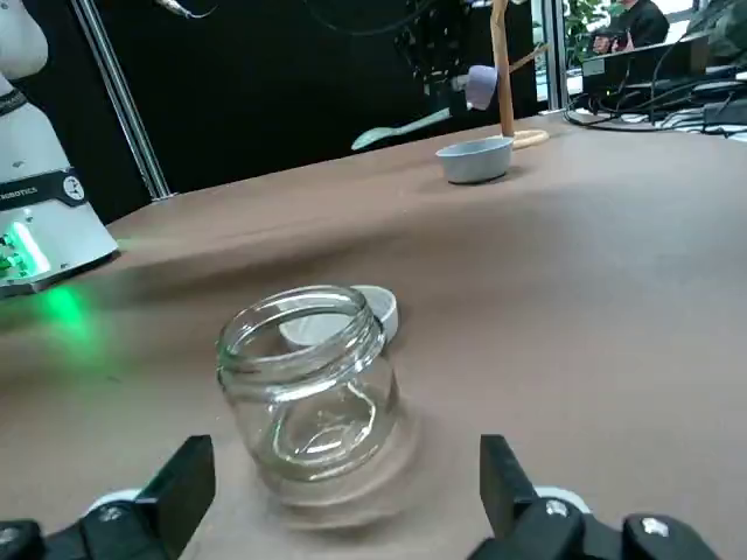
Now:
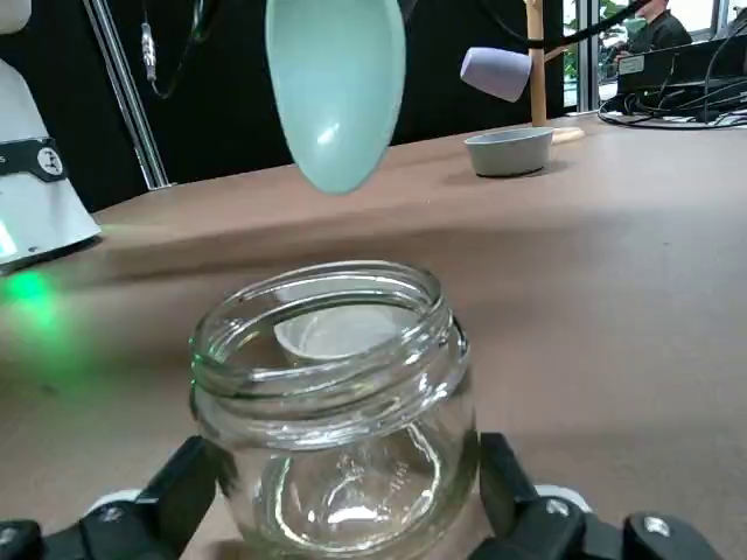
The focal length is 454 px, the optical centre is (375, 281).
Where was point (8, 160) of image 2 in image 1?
[39, 190]
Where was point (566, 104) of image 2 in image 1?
[539, 99]
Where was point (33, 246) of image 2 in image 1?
[64, 263]
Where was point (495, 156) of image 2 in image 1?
[462, 167]
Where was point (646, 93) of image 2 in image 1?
[608, 93]
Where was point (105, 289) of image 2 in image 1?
[135, 300]
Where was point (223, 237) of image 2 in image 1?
[229, 248]
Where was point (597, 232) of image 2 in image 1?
[532, 237]
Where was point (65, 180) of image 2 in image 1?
[87, 203]
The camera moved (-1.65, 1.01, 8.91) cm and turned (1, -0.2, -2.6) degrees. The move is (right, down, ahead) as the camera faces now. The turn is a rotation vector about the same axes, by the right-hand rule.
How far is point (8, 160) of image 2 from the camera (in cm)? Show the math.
Match in image 1: (39, 190)
Lens distortion: small
Corrected for the turn = (39, 190) rotated by (-1, 0.2, 2.6) degrees = (47, 183)
Shift in x = 47 - 8 = 39 px
Pixels from centre = 47 - 375 = -328 px
Depth = (focal length × move right - pixels from centre × move ahead) / shift = (454 × (-1.65) - (-328) × 8.91) / 39 = (-749.1 - (-2922.48)) / 39 = 2173.38 / 39 = 55.7 cm
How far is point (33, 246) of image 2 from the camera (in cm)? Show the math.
Match in image 1: (64, 263)
Lens distortion: small
Corrected for the turn = (64, 263) rotated by (-1, 0.2, 2.6) degrees = (68, 257)
Shift in x = 68 - 33 = 35 px
Pixels from centre = 68 - 375 = -307 px
Depth = (focal length × move right - pixels from centre × move ahead) / shift = (454 × (-1.65) - (-307) × 8.91) / 35 = (-749.1 - (-2735.37)) / 35 = 1986.27 / 35 = 56.8 cm
